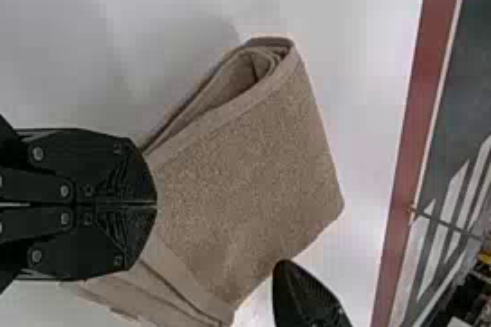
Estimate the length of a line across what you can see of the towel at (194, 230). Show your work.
True size ~ 19.5 cm
Opposite edges: (121, 315), (313, 95)
Apparent size = sqrt((313 - 121)**2 + (315 - 95)**2) = 292 px
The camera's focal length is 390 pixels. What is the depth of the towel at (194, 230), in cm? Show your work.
Distance = focal length * true size / apparent size = 390 * 19.5 / 292 = 26.0 cm
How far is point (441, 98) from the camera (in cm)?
314.1
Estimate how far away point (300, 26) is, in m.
0.31
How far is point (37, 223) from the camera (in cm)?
12.3
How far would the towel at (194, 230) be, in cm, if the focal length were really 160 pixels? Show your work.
Distance = focal length * true size / apparent size = 160 * 19.5 / 292 = 10.7 cm
